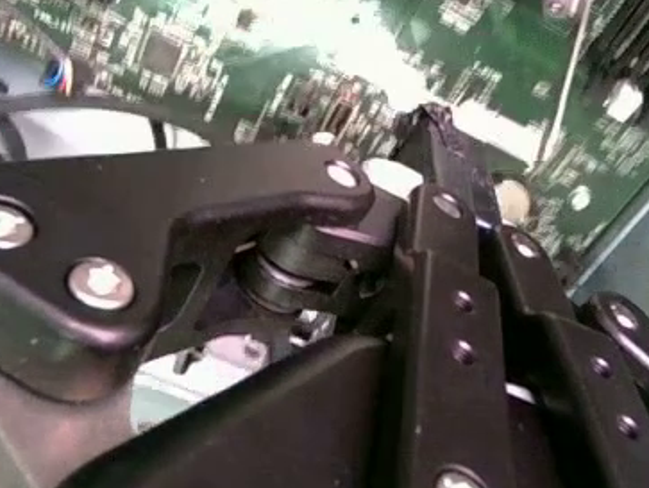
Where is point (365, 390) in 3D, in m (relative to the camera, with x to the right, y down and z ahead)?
(0.005, 0.017, 0.083)

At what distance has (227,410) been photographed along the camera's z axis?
2.87 inches

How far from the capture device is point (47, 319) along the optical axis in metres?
0.07

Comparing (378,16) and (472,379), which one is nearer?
(472,379)

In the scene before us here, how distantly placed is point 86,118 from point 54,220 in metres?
0.19

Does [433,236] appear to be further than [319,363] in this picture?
Yes

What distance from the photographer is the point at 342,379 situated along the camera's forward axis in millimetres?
83

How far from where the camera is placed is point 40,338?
0.228 ft

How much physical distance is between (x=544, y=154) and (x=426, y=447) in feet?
0.61

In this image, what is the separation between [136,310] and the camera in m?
0.07

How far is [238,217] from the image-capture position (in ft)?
0.33

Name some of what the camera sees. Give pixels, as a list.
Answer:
- thin wire socket lever (583, 31)

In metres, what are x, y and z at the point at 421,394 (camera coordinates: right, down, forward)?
(0.010, 0.016, 0.075)

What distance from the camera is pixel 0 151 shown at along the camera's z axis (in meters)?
0.27

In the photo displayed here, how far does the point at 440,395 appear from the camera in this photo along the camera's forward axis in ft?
0.25

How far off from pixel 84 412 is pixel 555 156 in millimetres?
196

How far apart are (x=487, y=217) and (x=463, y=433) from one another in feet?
0.23

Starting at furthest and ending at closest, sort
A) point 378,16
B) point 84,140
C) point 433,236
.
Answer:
point 84,140 > point 378,16 > point 433,236
